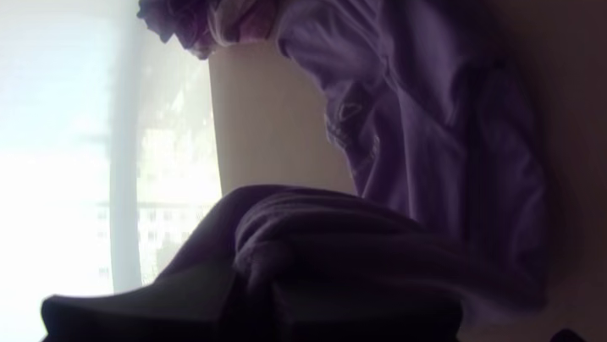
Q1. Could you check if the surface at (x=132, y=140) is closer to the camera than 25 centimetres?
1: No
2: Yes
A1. 1

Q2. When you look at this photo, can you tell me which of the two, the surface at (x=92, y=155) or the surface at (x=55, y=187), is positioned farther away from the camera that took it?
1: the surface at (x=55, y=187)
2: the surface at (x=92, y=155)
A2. 2

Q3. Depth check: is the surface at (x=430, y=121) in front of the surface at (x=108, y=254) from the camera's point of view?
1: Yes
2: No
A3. 1

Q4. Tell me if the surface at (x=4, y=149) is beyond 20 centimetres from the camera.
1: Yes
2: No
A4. 1

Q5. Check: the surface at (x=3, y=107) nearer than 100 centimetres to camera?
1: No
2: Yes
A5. 2

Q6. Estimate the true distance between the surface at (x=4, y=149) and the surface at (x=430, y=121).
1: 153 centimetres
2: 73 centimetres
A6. 2

